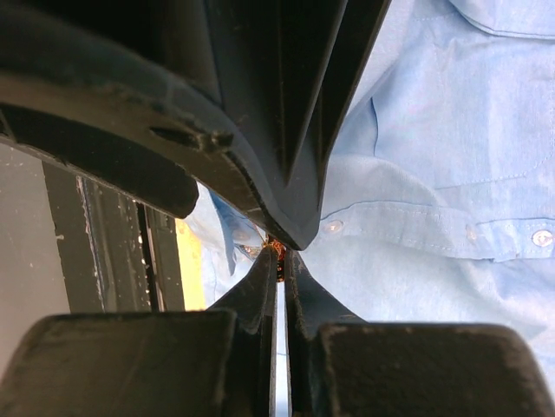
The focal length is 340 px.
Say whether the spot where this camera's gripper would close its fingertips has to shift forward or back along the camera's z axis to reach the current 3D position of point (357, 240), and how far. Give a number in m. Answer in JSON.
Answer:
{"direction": "forward", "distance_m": 0.127}

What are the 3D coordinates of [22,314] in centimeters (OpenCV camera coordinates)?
(-32.6, 12.5, 42.0)

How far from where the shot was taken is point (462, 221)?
0.811ft

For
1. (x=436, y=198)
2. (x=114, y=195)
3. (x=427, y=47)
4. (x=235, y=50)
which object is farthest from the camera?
(x=114, y=195)

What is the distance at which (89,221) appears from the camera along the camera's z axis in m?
0.358

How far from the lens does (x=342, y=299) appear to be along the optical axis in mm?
293

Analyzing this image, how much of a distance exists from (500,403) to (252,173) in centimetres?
4.8

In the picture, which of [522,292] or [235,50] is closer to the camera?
[235,50]

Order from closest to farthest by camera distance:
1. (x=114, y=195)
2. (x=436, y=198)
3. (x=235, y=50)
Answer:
(x=235, y=50) < (x=436, y=198) < (x=114, y=195)

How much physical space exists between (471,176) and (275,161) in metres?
0.217

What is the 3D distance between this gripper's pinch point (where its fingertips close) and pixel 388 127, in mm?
148

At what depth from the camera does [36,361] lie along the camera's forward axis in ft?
0.102

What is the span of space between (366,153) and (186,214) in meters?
0.162

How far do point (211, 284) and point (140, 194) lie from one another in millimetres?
233

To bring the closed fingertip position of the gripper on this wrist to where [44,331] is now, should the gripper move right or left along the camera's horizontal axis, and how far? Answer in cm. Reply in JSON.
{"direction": "left", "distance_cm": 2.2}

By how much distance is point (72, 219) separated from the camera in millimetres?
364

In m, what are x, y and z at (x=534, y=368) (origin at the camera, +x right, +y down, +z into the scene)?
(0.023, 0.014, 0.031)

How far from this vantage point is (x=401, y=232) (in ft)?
0.877

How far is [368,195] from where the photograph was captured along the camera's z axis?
264 millimetres

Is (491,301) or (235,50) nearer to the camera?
(235,50)

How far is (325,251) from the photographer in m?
0.288

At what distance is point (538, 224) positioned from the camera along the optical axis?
239 mm

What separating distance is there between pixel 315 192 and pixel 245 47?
2.20 inches

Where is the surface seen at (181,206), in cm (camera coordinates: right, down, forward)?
(-4.0, -0.3, 13.1)

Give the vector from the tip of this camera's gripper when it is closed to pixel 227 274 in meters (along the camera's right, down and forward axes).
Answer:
(-0.051, 0.039, 0.169)

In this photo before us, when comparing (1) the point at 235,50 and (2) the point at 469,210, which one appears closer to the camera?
(1) the point at 235,50

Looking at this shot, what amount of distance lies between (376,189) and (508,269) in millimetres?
111
